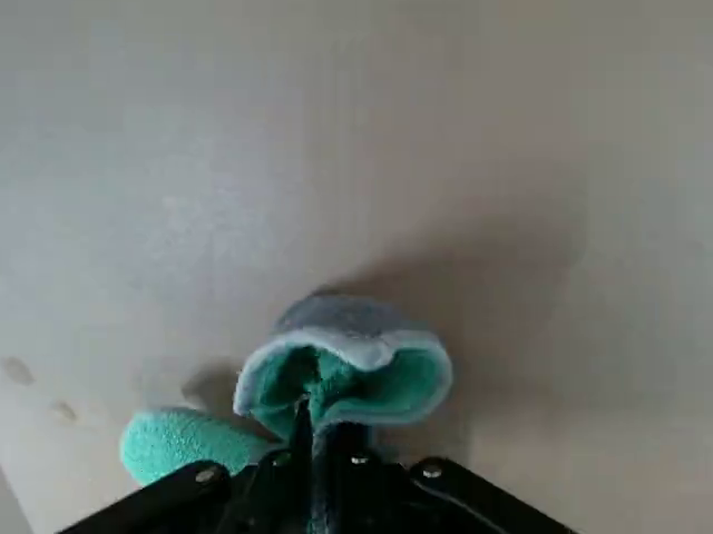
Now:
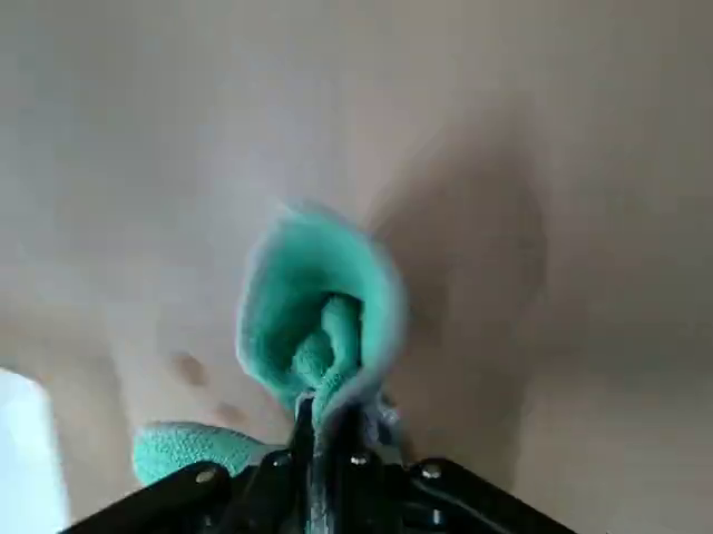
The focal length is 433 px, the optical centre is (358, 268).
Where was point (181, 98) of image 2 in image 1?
out of view
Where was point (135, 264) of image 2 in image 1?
out of view
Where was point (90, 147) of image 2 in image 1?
out of view
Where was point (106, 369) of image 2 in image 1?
out of view
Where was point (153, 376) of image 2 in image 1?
out of view
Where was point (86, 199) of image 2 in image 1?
out of view
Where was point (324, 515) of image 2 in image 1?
moved
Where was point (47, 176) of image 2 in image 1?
out of view
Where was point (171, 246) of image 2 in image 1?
out of view
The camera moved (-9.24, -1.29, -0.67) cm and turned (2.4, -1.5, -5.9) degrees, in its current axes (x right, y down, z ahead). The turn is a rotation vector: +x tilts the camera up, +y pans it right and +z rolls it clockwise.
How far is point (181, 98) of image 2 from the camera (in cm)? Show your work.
Match in image 1: out of view, so can't triangulate
Depth ≈ 17.9 cm
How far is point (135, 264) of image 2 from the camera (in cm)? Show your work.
Match in image 1: out of view, so can't triangulate
Depth ≈ 21.9 cm
